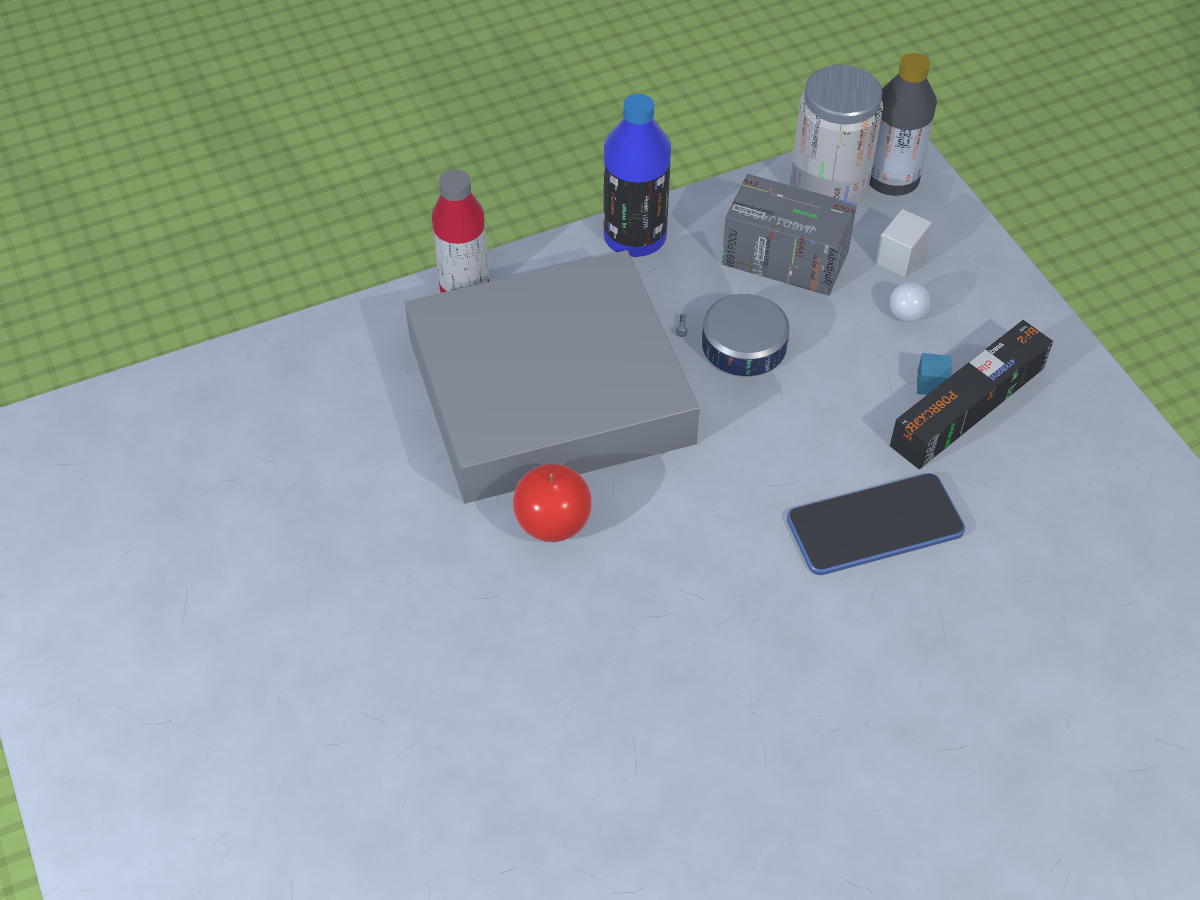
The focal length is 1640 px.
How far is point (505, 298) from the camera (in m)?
1.595
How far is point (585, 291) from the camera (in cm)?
160.1
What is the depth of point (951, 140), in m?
2.799
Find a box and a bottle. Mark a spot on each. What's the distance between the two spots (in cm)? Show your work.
Box: at (970, 394), depth ≈ 154.2 cm
Bottle: at (904, 128), depth ≈ 168.7 cm
Gap across the image ≈ 28.2 cm
Depth gap = 168.7 - 154.2 = 14.5 cm
Straight-line distance = √(gap across the image² + depth gap²) = √(28.2² + 14.5²) = 31.7 cm
